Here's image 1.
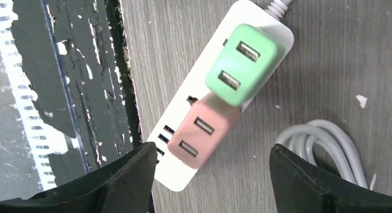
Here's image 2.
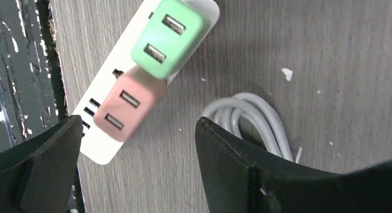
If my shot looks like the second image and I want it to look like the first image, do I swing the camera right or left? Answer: left
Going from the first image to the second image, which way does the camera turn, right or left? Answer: right
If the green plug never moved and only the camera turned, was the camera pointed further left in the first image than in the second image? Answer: yes
